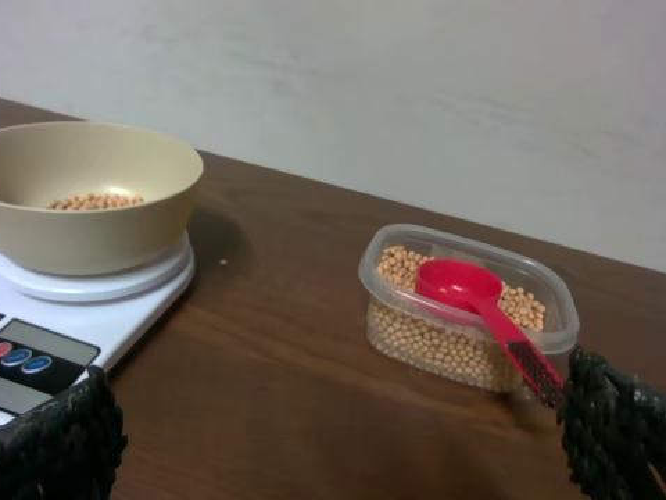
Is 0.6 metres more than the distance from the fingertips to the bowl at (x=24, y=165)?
yes
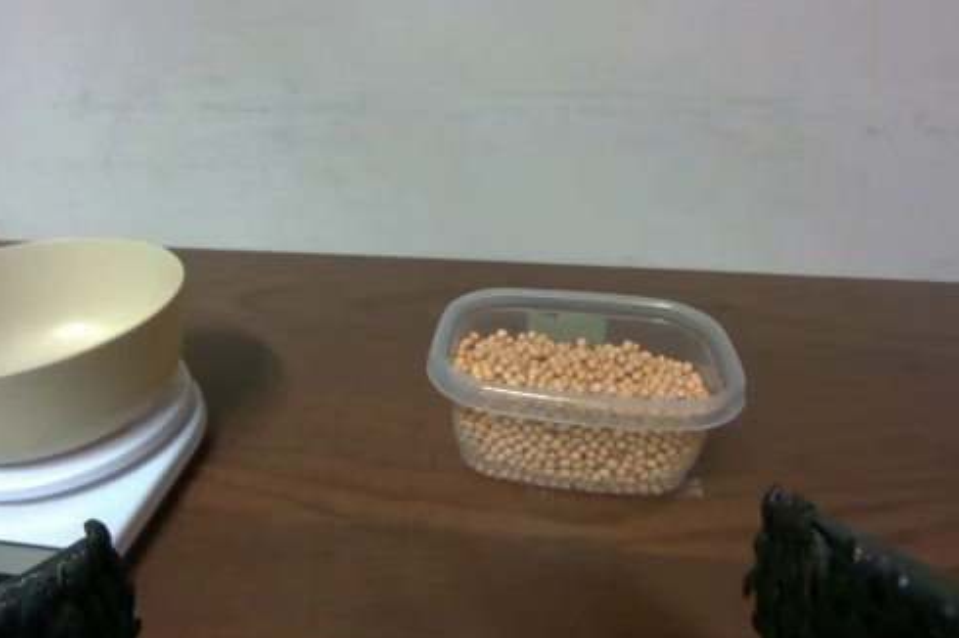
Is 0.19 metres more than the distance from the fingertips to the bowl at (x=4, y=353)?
no
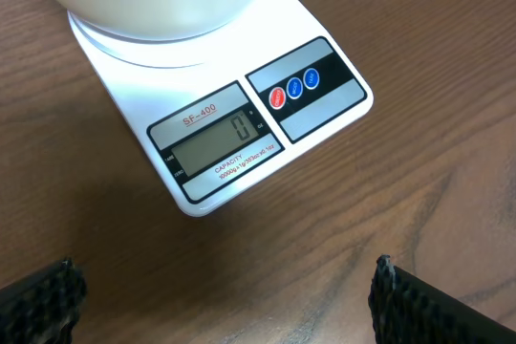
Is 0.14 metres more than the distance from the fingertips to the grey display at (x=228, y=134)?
yes
